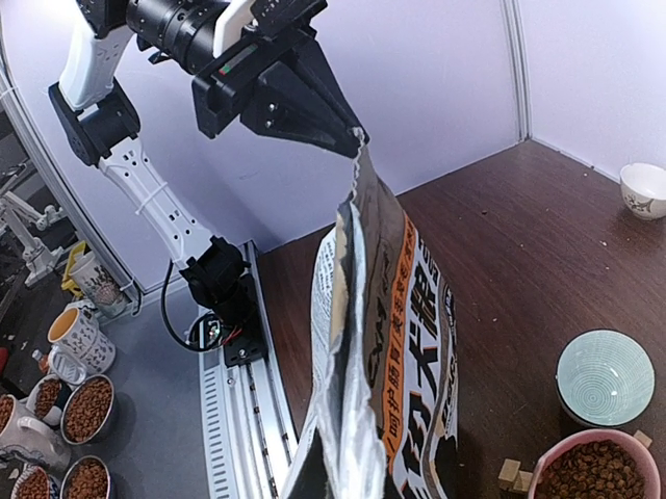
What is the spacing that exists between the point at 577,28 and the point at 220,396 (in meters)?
0.90

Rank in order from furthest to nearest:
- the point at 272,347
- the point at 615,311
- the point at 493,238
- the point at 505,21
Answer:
the point at 505,21 → the point at 493,238 → the point at 272,347 → the point at 615,311

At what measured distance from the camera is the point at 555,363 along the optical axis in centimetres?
34.8

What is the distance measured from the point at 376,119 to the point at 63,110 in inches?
22.10

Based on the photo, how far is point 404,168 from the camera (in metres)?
0.77

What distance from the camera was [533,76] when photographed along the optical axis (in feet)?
2.21

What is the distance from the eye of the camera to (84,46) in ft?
0.79

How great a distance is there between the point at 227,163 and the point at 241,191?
0.216 ft

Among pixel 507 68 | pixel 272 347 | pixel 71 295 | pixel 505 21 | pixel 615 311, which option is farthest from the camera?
pixel 71 295

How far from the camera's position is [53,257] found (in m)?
0.99

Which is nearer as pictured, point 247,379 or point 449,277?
point 247,379

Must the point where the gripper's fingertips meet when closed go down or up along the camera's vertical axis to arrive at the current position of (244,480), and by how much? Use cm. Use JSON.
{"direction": "down", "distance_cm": 22.2}

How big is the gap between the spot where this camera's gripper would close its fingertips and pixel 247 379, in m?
0.42

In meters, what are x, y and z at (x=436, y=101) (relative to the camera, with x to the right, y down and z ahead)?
(0.213, -0.316, 0.702)

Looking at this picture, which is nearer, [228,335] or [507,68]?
[228,335]

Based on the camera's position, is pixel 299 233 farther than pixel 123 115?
Yes

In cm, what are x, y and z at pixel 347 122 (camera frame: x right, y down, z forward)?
(0.6, -7.9, 21.3)

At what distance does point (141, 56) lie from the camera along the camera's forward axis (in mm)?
493

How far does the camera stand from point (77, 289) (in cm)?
72.6

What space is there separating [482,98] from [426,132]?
170 millimetres

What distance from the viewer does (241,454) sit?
373 mm

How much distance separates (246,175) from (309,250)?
0.638ft

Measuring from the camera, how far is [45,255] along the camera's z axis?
0.97 metres

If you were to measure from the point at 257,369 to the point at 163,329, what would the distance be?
0.817 feet

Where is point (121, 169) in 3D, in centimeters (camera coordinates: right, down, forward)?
(-28.3, -10.1, 39.4)

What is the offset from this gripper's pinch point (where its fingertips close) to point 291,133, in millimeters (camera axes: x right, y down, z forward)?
(-33, -132, 139)

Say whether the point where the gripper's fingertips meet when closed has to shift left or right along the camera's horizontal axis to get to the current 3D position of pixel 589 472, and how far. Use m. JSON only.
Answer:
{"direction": "right", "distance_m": 0.223}
